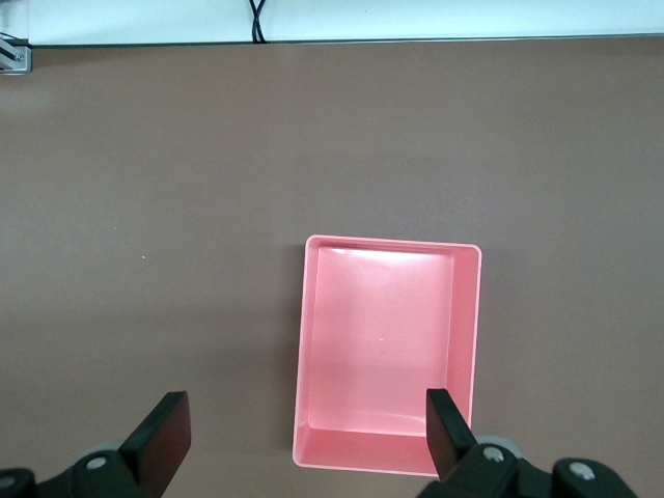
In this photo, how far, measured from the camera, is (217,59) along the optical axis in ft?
2.147

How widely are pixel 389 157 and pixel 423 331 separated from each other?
0.284 meters

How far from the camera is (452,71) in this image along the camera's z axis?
2.104 feet

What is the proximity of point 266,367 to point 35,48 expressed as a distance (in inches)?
25.80

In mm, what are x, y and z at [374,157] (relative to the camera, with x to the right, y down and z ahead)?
(63, -150, 645)

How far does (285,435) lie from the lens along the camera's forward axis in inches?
25.42

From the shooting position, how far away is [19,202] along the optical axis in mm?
664

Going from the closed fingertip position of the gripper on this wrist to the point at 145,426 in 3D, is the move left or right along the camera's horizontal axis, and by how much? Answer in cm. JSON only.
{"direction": "left", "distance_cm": 4.7}

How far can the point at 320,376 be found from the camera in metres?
0.648

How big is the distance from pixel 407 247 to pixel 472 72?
11.88 inches

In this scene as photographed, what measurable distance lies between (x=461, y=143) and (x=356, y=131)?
0.553ft

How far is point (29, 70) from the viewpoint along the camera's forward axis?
66.3cm

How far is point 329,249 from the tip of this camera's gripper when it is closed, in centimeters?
48.9

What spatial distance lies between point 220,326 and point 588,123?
673 mm

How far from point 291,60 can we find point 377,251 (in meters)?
0.340

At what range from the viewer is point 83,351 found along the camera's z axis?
2.160ft

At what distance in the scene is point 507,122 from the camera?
638 millimetres

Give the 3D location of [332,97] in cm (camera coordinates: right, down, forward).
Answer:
(-0.3, -24.8, 64.8)

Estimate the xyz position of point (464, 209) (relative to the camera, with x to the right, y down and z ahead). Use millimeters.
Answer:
(207, -66, 639)

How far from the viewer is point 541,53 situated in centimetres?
63.6

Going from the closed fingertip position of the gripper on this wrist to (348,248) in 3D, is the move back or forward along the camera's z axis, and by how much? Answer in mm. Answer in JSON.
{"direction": "forward", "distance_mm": 482}

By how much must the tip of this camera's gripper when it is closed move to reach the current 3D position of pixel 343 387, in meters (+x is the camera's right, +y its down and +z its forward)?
(0.026, 0.161, 0.482)
